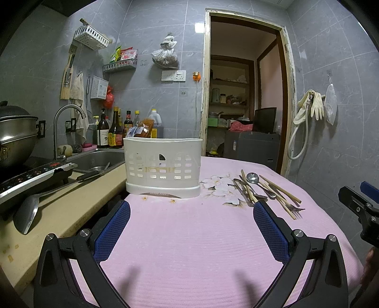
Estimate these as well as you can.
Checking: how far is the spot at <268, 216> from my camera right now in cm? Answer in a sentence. Seen from the camera, the spot at <268, 216> lies at a depth of 8.4 centimeters.
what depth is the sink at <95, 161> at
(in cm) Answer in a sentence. The distance from the camera to the sink at <95, 161> is 74.5 centimeters.
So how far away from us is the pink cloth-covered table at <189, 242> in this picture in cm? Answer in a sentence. Relative to the camera, the pink cloth-covered table at <189, 242> sits at a depth of 18.6 centimeters.
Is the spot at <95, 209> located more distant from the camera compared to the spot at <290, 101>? Nope.
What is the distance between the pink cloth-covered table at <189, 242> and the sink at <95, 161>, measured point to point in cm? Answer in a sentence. The pink cloth-covered table at <189, 242> and the sink at <95, 161> are 80.9 centimeters apart.
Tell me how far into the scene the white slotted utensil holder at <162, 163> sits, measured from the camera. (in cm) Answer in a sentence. The white slotted utensil holder at <162, 163> is at a depth of 30.7 centimeters.
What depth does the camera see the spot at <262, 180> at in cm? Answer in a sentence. The spot at <262, 180> appears at a camera distance of 44.6 centimeters.
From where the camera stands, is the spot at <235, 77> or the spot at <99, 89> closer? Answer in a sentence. When the spot at <235, 77> and the spot at <99, 89> are compared by distance to the camera, the closer is the spot at <99, 89>.
